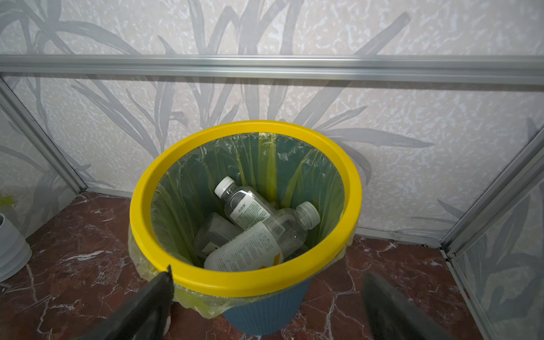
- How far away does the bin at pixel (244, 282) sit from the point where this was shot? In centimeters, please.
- about 15 cm
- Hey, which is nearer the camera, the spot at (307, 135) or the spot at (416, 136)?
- the spot at (307, 135)
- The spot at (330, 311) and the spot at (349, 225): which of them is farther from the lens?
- the spot at (330, 311)
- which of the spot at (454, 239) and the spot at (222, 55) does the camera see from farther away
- the spot at (454, 239)
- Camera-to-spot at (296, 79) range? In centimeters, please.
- about 37 cm
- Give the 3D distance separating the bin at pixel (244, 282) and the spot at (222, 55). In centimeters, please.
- about 36 cm
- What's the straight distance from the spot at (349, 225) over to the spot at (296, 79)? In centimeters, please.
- about 28 cm
